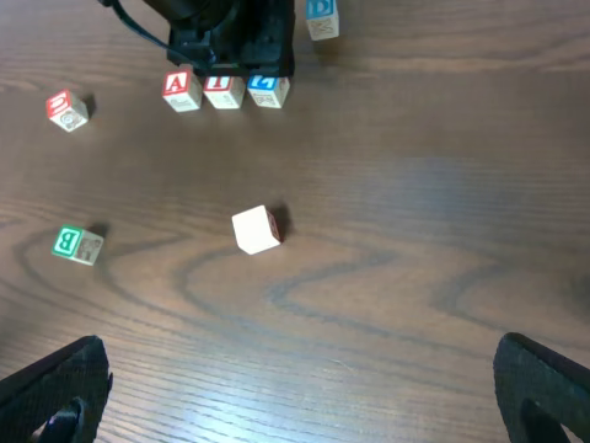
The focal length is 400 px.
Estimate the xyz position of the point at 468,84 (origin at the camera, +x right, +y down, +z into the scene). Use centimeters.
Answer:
(16.0, -12.6, 36.3)

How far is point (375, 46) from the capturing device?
40.4 centimetres

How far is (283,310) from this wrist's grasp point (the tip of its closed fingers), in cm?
25.0

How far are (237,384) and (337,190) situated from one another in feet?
0.616

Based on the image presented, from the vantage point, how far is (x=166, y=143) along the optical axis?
1.428 feet

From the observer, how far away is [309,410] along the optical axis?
31.0 centimetres

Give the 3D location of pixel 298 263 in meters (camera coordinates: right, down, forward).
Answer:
(0.003, 0.037, 0.350)

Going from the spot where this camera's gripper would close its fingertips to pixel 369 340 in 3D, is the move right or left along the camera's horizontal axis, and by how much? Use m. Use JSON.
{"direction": "right", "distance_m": 0.059}

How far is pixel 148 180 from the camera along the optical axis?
425 millimetres

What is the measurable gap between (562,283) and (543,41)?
221 mm

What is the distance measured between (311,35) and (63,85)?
1.089 feet

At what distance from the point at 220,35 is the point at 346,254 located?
0.196 m

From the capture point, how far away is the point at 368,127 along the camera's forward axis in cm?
37.6

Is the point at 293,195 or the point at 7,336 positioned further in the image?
the point at 7,336

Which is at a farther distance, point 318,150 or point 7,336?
point 7,336

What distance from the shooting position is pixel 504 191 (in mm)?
324

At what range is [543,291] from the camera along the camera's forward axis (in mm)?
294

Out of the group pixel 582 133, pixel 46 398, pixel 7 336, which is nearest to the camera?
pixel 46 398

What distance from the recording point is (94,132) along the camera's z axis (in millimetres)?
470

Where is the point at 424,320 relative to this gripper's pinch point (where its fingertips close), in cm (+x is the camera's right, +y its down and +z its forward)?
(10.1, 4.2, 21.4)

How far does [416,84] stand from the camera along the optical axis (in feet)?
1.238

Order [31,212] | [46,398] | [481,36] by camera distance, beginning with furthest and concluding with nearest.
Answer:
[31,212], [481,36], [46,398]

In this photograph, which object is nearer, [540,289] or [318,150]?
[540,289]

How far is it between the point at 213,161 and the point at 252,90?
0.269 feet

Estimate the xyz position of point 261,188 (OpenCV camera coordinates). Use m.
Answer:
(-0.032, -0.031, 0.385)

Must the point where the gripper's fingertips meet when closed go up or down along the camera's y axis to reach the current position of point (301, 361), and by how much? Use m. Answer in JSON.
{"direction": "down", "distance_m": 0.079}

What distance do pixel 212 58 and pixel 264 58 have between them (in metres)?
0.042
